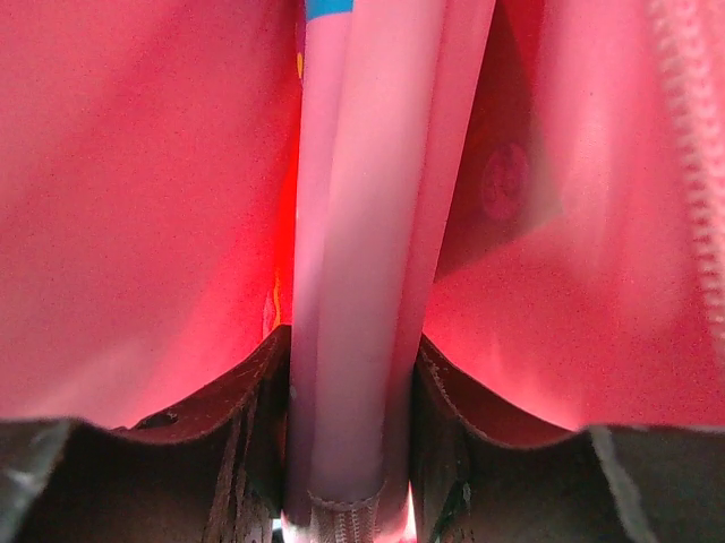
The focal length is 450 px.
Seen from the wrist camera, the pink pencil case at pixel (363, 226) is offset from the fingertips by 0.4 cm right.
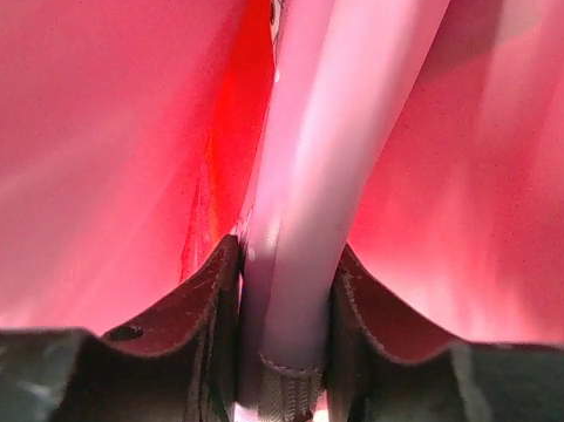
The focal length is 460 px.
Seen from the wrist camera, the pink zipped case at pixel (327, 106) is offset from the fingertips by 1.0 cm right.
